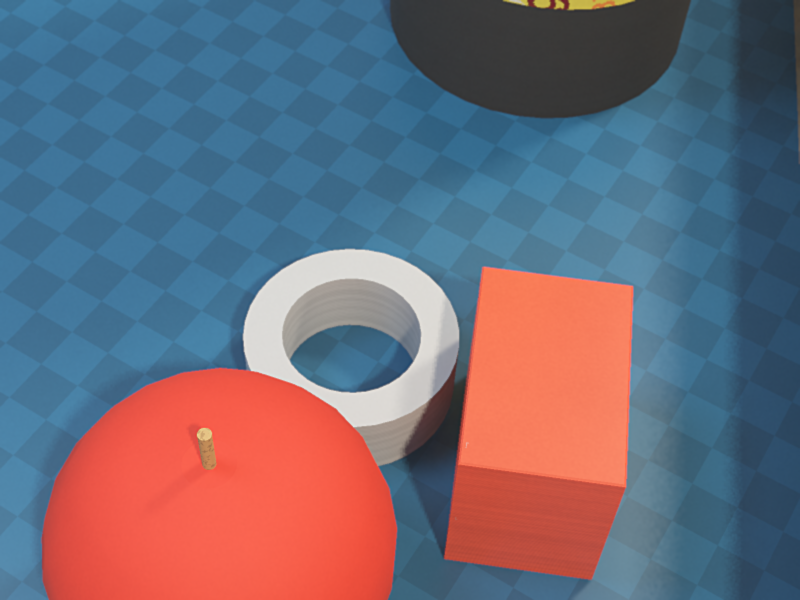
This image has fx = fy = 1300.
Let me know the depth of the block near 542,424. Its depth is about 258mm.
Where along the depth axis is the surface at 369,592, counting from the camera? About 237mm.
How far away does the surface at 635,320 sit from the point where this was shot? 328mm from the camera.
please estimate depth for the surface at 138,431 Looks like 235mm.
I'd like the distance from the camera to the surface at 125,382. 311mm, roughly.
